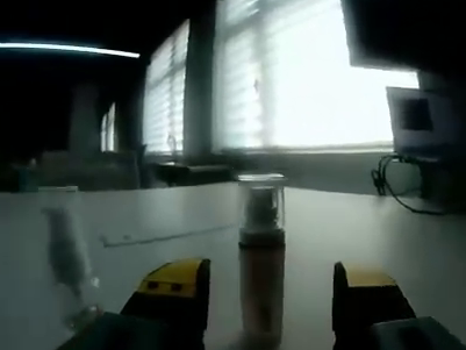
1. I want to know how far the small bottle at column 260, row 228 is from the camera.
approximately 137mm
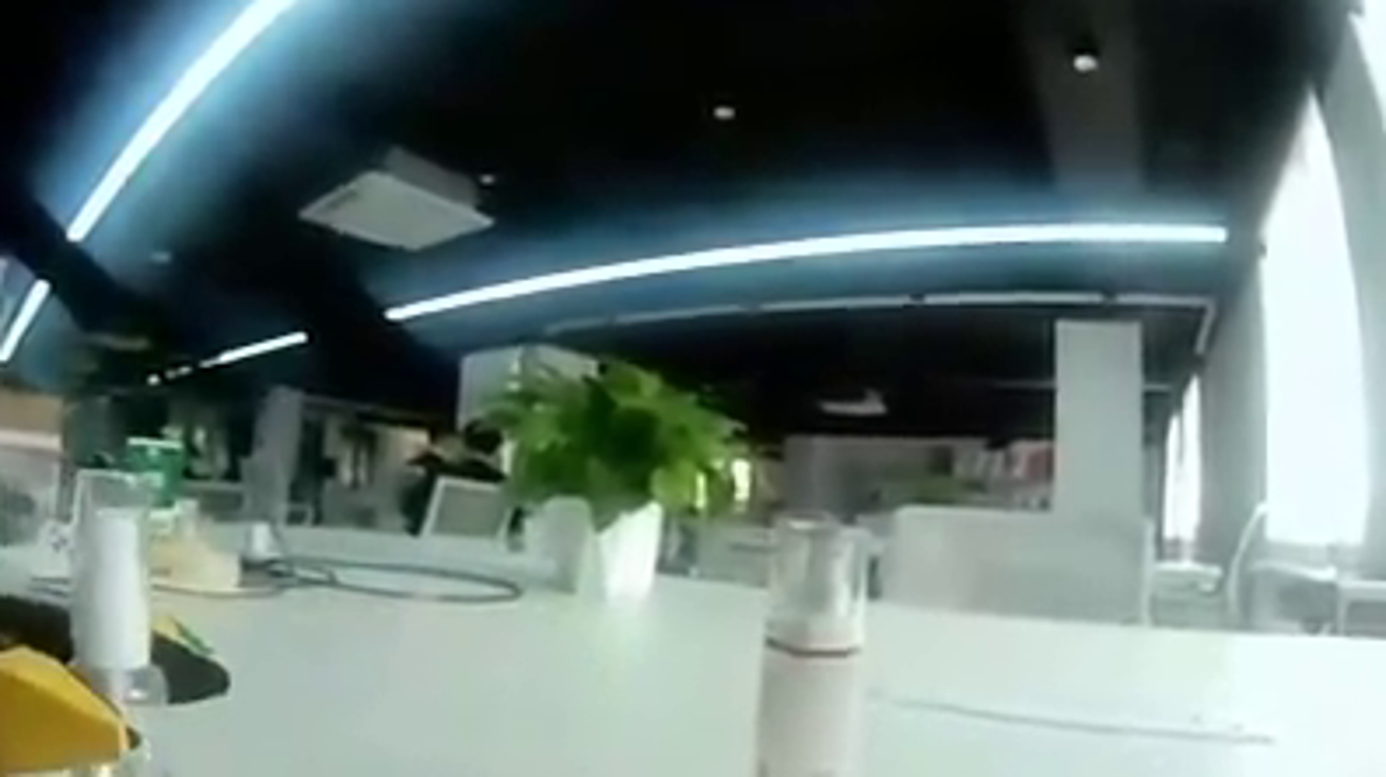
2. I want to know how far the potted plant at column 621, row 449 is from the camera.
approximately 924mm
